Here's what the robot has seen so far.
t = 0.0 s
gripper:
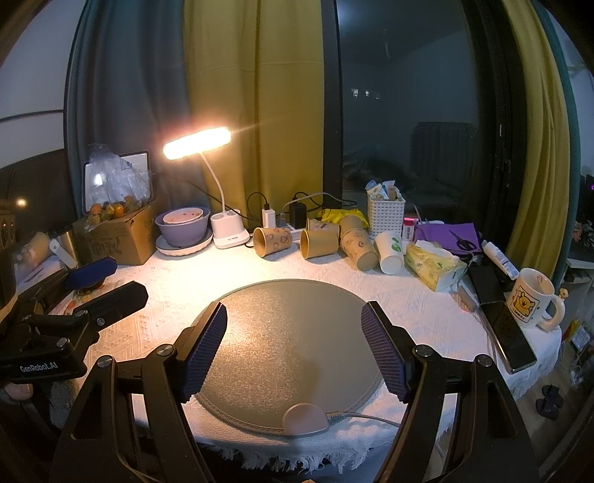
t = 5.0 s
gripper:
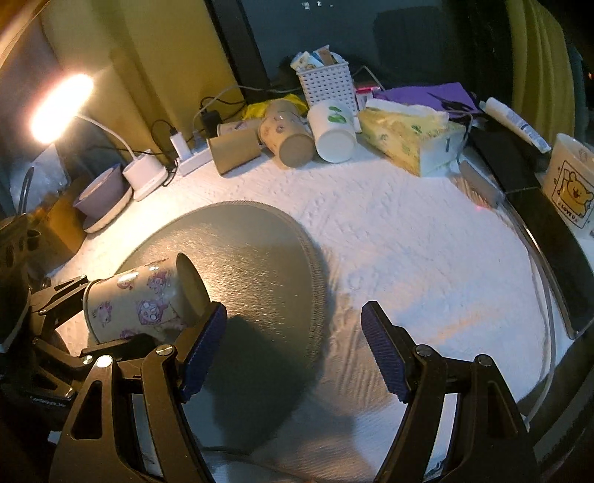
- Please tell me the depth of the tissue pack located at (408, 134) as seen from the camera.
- 207 millimetres.
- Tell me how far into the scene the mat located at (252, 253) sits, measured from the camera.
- 215 millimetres.
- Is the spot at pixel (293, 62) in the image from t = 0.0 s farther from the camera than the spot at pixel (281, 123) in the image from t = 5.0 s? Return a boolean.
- True
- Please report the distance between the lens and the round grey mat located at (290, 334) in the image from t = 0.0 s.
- 331 millimetres.
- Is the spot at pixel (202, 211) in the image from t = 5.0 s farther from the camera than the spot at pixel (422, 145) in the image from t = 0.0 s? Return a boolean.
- False
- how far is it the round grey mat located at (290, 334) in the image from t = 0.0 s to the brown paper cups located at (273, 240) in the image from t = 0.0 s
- 264 millimetres.
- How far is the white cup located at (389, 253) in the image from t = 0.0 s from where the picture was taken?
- 449 millimetres.
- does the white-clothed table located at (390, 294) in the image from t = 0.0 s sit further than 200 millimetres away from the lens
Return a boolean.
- True
